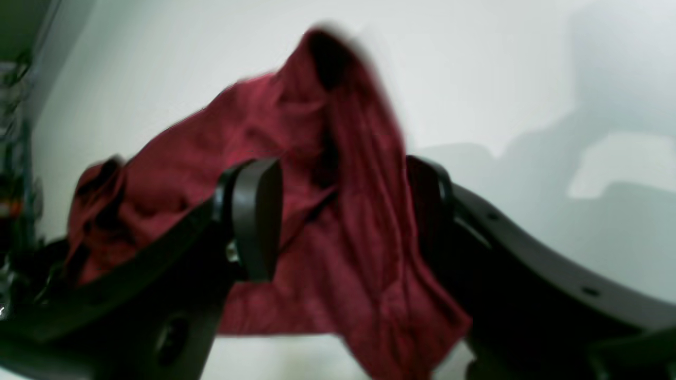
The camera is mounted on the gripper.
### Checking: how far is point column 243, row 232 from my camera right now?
3 inches

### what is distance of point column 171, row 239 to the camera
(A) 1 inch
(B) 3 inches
(B)

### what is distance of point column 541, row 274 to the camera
2 inches

